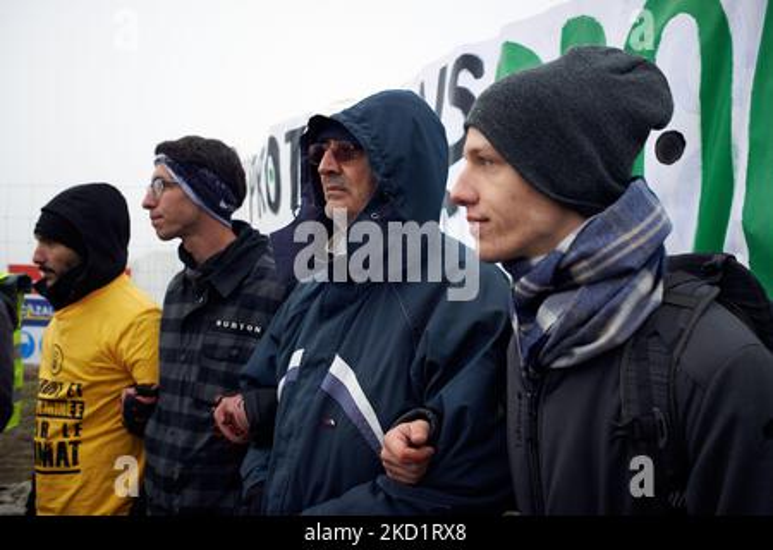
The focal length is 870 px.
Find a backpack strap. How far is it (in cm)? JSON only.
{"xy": [658, 389], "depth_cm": 104.2}
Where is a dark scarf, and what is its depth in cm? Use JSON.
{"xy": [593, 284], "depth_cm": 112.5}
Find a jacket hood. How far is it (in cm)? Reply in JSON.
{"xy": [390, 160], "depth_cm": 144.2}
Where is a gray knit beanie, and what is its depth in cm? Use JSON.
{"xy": [576, 122], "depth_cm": 115.4}
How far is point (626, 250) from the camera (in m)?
1.107
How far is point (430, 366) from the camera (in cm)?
129.9
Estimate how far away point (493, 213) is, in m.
1.210
